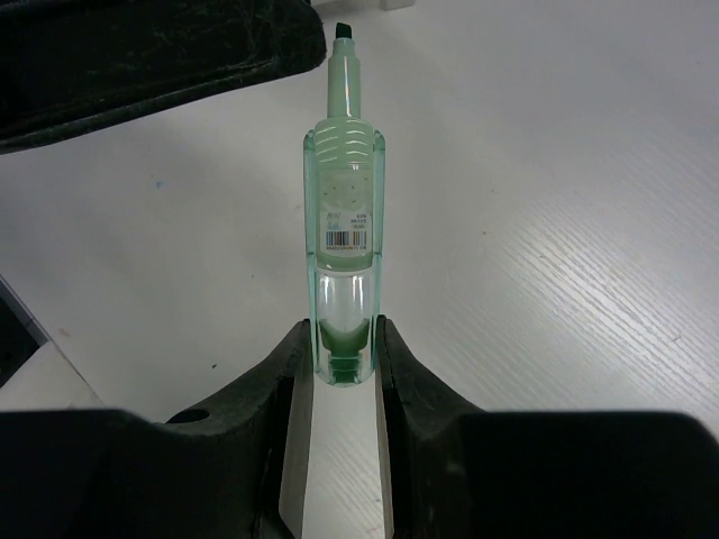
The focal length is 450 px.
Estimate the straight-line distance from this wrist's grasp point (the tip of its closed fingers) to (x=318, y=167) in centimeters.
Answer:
5.4

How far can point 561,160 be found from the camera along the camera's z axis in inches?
10.79

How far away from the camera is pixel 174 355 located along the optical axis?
11.62 inches

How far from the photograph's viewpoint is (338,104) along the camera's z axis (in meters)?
0.144

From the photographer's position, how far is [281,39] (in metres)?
0.105

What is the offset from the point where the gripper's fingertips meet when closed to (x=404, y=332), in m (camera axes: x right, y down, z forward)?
(0.032, 0.018, 0.126)

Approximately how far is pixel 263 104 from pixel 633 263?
0.259m

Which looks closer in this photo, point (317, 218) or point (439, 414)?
point (439, 414)

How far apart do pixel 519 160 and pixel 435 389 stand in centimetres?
22.8

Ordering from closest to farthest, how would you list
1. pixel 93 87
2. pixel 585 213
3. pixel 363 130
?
pixel 93 87 → pixel 363 130 → pixel 585 213

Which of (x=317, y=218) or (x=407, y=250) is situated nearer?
(x=317, y=218)

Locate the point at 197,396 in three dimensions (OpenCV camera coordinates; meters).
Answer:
(-0.108, 0.081, 0.290)

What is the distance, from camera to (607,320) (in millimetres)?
259

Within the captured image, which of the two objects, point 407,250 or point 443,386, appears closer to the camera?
point 443,386

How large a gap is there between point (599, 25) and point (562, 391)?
0.232 meters

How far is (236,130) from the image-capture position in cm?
30.8

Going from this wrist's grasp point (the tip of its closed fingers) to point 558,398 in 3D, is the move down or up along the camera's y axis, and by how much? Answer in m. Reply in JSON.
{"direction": "down", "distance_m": 0.054}

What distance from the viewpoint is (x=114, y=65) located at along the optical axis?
3.81 inches

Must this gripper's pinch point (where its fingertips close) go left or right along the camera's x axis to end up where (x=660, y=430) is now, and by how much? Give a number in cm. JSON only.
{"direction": "right", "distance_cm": 2.7}

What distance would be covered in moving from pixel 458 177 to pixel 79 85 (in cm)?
22.4

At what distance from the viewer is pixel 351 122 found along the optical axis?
0.141 metres

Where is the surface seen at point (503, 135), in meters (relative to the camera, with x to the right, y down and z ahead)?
(0.090, -0.087, 0.281)

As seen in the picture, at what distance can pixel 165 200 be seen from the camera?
310mm

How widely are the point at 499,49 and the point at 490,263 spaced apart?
5.56 inches

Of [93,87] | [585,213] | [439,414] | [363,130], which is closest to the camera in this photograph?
[439,414]

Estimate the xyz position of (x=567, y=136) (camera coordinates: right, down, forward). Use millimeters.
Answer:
(129, -85, 275)

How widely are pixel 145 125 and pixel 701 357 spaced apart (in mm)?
390
